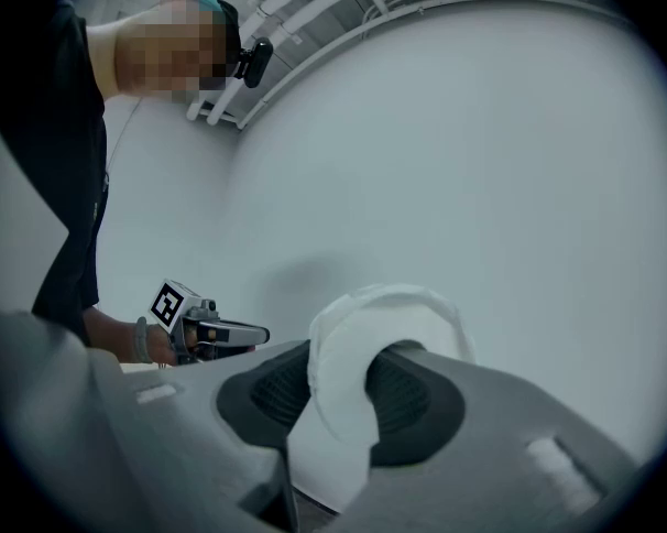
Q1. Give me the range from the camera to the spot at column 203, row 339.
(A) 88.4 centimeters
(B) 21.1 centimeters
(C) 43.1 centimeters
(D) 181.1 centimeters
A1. (B) 21.1 centimeters

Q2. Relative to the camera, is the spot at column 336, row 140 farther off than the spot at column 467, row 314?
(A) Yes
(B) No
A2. (A) Yes

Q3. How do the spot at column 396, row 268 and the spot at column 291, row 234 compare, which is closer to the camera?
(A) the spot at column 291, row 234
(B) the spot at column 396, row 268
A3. (B) the spot at column 396, row 268

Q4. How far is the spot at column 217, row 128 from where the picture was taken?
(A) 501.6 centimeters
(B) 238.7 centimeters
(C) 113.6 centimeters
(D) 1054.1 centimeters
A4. (C) 113.6 centimeters

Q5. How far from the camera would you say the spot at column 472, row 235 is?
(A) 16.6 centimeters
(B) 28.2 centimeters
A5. (B) 28.2 centimeters

